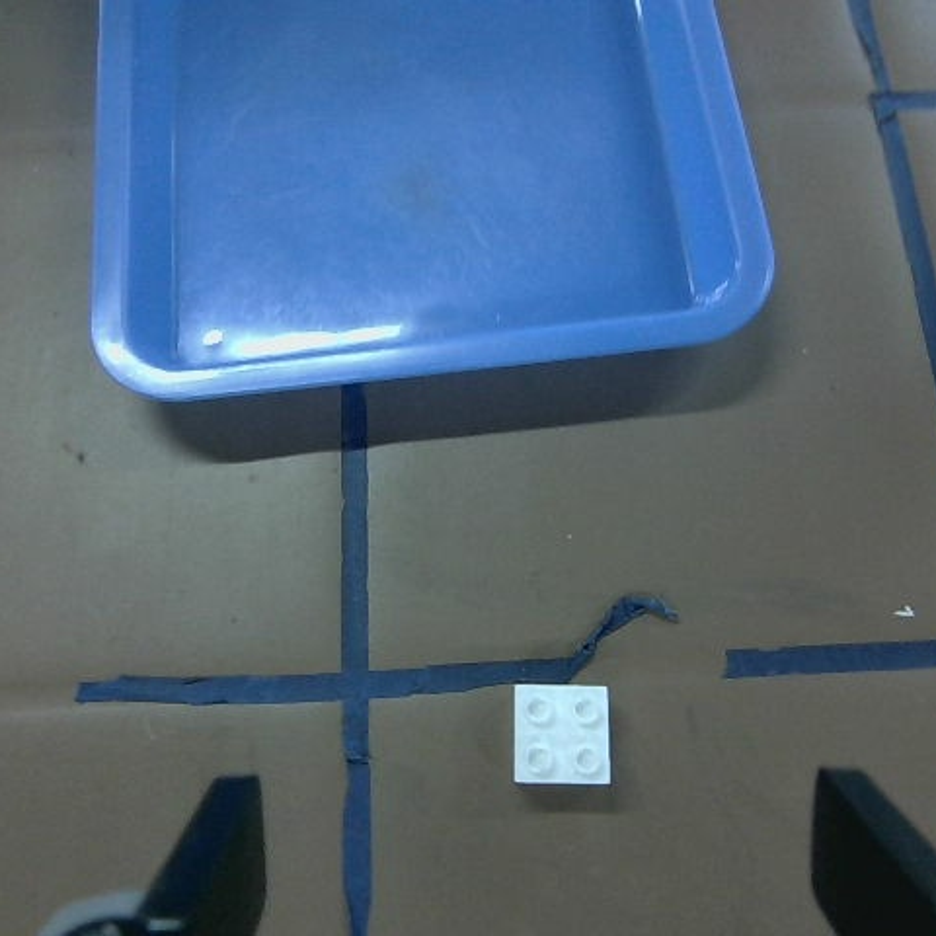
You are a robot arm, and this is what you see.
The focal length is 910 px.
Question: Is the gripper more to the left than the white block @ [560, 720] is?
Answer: yes

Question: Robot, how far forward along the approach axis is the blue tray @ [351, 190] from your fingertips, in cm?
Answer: 25.8 cm

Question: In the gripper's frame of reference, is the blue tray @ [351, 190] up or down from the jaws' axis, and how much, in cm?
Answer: 15.3 cm up

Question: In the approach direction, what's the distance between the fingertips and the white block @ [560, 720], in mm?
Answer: 142 mm

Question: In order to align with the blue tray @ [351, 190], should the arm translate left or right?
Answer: left

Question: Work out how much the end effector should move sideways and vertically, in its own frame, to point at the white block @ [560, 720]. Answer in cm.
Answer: 2.0 cm right, then 4.3 cm down

